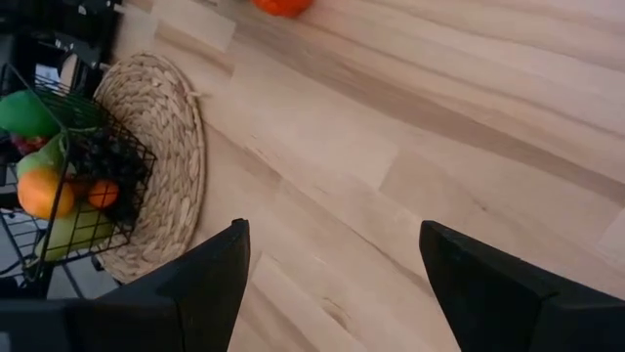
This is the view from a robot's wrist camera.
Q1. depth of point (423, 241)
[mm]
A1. roughly 106 millimetres

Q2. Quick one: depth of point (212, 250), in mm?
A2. roughly 80 millimetres

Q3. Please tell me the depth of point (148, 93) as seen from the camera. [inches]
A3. roughly 19.4 inches

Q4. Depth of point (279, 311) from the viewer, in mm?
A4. roughly 365 millimetres

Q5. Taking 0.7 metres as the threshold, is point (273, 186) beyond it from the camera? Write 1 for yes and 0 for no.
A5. 0

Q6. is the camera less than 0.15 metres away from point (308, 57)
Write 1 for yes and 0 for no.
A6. 0

